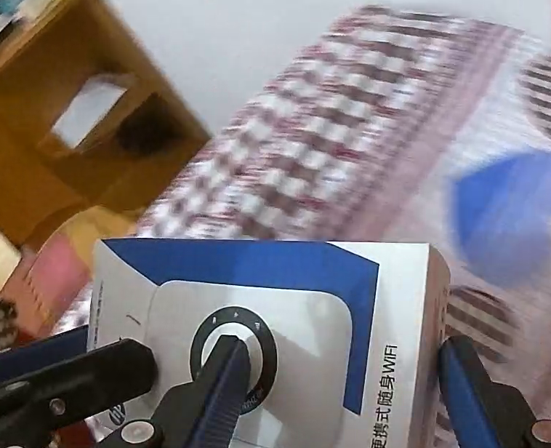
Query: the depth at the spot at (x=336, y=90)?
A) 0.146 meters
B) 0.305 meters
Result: B)
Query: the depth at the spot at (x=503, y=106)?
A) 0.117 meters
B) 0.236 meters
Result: B)
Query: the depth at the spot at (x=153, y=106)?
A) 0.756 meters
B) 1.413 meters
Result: B)
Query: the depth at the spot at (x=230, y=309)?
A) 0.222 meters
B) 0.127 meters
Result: B)
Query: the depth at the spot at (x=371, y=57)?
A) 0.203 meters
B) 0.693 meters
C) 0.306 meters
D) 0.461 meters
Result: C)
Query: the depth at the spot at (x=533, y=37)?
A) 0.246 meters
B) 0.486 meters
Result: A)
